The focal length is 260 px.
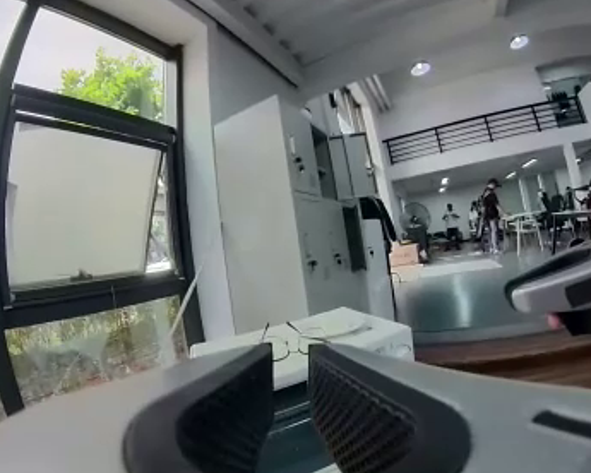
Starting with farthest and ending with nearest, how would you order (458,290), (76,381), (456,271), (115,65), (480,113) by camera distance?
1. (480,113)
2. (456,271)
3. (458,290)
4. (115,65)
5. (76,381)

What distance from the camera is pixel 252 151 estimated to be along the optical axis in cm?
112.9

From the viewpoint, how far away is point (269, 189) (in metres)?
1.089

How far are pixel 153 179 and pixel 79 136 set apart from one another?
47.8 cm

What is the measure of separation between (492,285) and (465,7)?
294.2 centimetres

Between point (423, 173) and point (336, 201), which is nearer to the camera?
point (336, 201)

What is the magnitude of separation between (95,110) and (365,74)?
2135 mm

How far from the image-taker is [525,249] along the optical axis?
3.899m

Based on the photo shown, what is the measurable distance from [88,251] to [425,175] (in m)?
6.218

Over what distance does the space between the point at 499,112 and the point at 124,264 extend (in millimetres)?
7073

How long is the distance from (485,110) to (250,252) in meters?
6.459

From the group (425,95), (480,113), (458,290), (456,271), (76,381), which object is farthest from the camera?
(425,95)

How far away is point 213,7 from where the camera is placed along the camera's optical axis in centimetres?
123.3

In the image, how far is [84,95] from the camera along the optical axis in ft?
3.143

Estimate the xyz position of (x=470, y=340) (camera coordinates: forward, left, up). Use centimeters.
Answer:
(170.8, -133.0, -80.7)

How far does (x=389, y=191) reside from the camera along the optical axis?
5.803 metres

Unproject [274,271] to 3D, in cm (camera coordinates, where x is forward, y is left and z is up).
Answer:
(109.5, 8.7, -15.1)

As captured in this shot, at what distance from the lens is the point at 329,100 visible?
322.9 centimetres

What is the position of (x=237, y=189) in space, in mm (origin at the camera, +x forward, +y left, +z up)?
(1179, 274, 221)

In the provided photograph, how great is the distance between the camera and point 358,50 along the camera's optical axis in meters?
1.979

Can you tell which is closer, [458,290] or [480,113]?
[458,290]

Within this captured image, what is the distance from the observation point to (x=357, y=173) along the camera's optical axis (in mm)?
1530
